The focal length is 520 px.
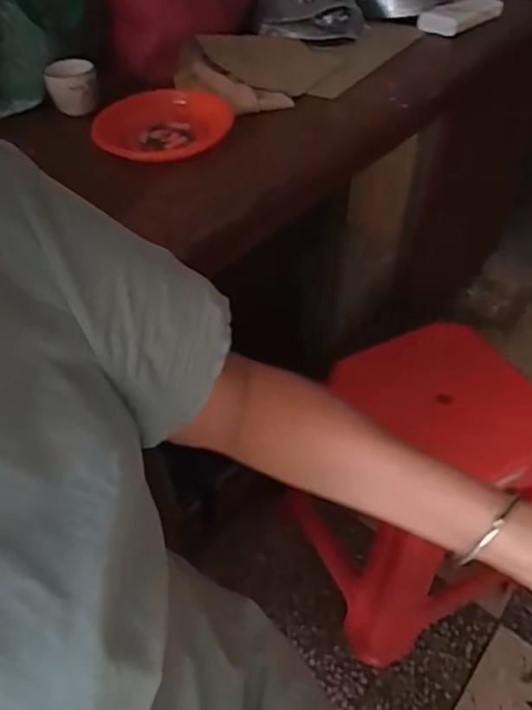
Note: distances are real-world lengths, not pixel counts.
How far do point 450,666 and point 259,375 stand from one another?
0.879 m

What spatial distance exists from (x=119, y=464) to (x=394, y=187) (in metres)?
0.974

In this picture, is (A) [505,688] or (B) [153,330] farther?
(A) [505,688]

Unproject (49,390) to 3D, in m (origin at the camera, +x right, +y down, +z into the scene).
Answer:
(-0.084, 0.014, 0.200)

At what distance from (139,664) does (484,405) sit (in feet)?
2.249

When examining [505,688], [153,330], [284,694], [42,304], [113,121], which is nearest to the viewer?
[42,304]

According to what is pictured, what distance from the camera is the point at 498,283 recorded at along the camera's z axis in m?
1.665

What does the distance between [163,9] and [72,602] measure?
0.812m

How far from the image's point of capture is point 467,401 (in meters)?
0.791

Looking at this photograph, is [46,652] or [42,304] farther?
[42,304]

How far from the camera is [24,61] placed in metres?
0.668

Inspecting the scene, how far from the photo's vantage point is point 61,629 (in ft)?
0.601

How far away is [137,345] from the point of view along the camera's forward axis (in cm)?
24.3

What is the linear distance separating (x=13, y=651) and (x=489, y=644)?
1.051 m

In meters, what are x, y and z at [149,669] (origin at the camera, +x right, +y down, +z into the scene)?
(-0.048, 0.130, 0.211)

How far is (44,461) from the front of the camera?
192 mm

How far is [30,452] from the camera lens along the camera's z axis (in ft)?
0.622

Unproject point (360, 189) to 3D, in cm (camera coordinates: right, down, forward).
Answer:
(17.0, -29.9, 96.4)

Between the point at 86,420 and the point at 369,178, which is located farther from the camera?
the point at 369,178

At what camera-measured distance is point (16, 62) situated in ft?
2.201

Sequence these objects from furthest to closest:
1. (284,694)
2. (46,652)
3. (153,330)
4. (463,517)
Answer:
1. (284,694)
2. (463,517)
3. (153,330)
4. (46,652)

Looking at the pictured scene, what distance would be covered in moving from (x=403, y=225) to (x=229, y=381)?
961 mm

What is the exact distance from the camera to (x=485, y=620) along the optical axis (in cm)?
101.6
